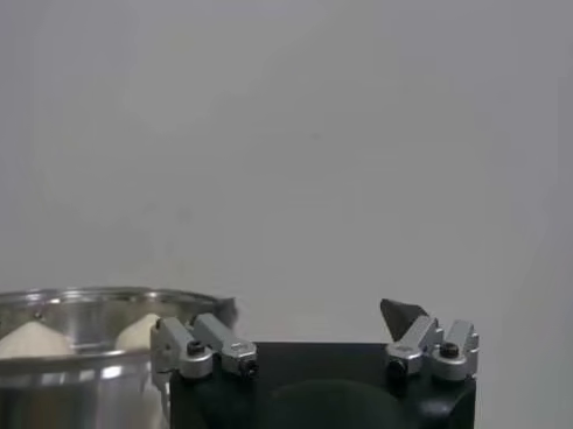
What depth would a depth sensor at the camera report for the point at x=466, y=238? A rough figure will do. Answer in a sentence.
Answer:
The range from the camera to the point at x=466, y=238 is 536 mm.
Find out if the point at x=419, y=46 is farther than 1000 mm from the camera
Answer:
no
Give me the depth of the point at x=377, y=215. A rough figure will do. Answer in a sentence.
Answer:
The point at x=377, y=215 appears at a camera distance of 569 mm.
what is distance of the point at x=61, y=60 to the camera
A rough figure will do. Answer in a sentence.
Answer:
The distance between the lens and the point at x=61, y=60 is 779 mm.
